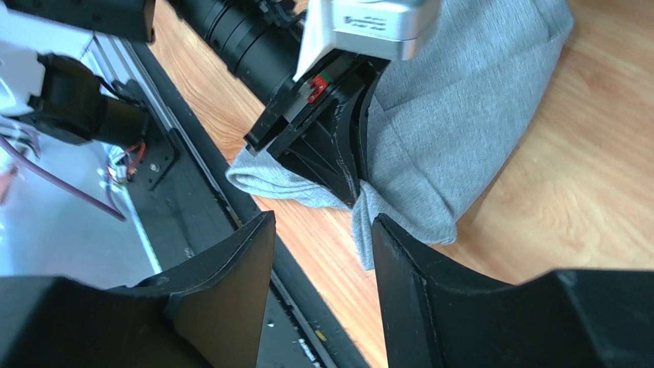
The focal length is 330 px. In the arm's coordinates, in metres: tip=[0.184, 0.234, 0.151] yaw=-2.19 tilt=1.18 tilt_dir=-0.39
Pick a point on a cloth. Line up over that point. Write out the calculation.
Cloth: at (457, 98)
Going straight down, the gripper lands at: (408, 239)
Offset right in the picture ≈ 0.050 m
Offset up in the picture ≈ 0.106 m
Picture right, in the arm's axes = (cos(yaw), sin(yaw)) = (cos(-2.19), sin(-2.19)) = (-0.580, -0.814)
Picture up, in the arm's axes = (-sin(yaw), cos(yaw)) = (0.814, -0.580)
Move = offset right × picture right + offset up × picture up = 0.050 × (-0.580, -0.814) + 0.106 × (0.814, -0.580) = (0.057, -0.102) m
Goal = tip + move = (0.184, 0.234) + (0.057, -0.102) = (0.241, 0.132) m
Distance to move = √(0.057² + (-0.102)²) = 0.117 m
Already lined up (within 0.02 m)? 0.117 ≥ 0.02, so no
